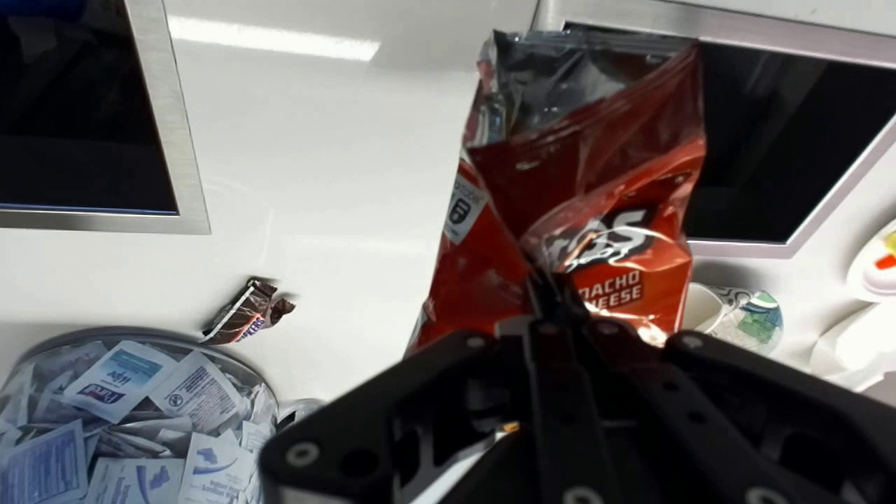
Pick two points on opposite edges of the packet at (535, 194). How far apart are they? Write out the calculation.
Actual size: about 6.9 cm
Edge pixels: (453, 185), (685, 213)
Apparent size = sqrt((685 - 453)^2 + (213 - 185)^2) = 234 px
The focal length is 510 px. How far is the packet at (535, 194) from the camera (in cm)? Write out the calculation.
Distance = focal length * actual size / apparent size = 510 * 6.9 / 234 = 15.0 cm
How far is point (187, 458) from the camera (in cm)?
36.8
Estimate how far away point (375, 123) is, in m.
0.30
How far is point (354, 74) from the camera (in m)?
0.28
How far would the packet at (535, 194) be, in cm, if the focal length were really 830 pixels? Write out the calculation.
Distance = focal length * actual size / apparent size = 830 * 6.9 / 234 = 24.5 cm
